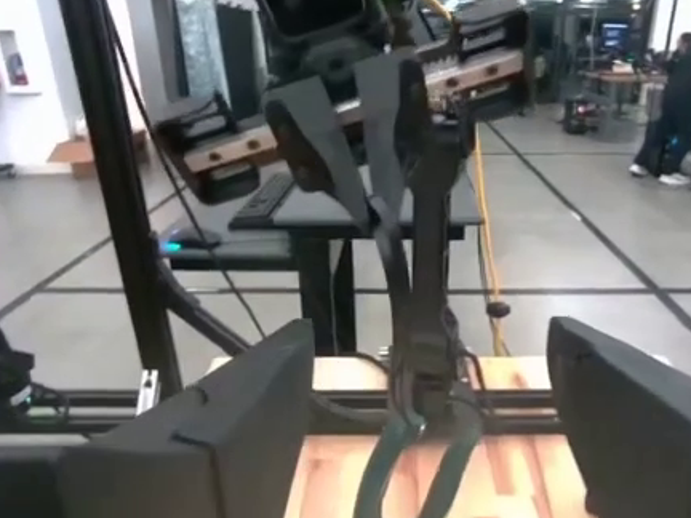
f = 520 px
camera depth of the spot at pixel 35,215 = 446 cm
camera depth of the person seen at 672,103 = 423 cm
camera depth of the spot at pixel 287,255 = 118 cm
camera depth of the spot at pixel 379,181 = 21 cm
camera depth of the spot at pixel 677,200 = 422 cm
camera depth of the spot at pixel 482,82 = 25 cm
